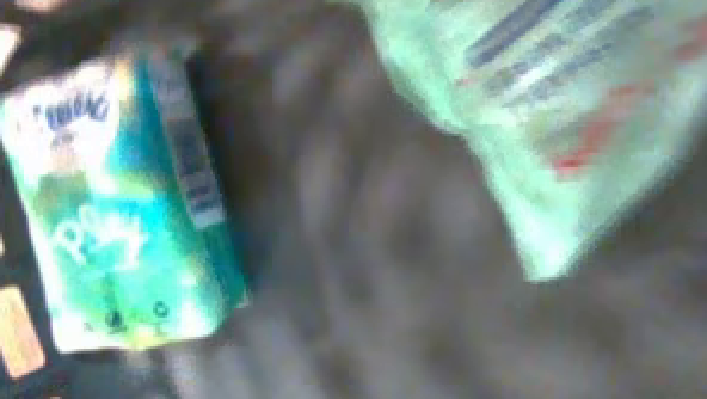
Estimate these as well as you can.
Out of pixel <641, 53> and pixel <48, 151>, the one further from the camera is pixel <48, 151>.
